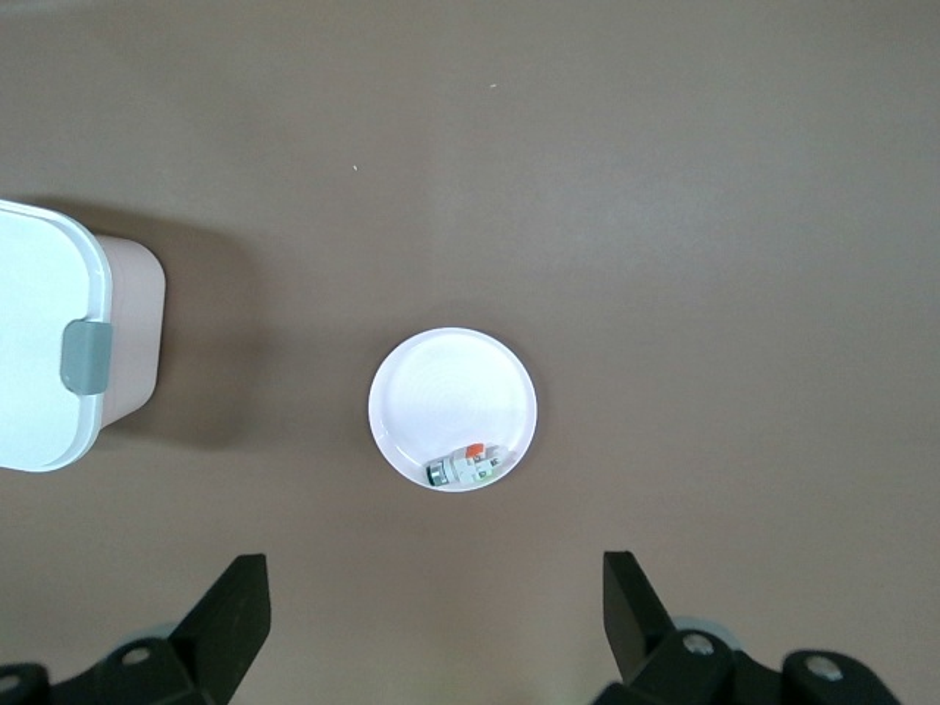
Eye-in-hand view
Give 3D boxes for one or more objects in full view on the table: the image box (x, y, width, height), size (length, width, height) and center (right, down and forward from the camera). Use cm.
1. white round plate: [369, 328, 169, 164]; [17.9, 17.8, 1.6]; [-2.0, 6.3, 63.2] cm

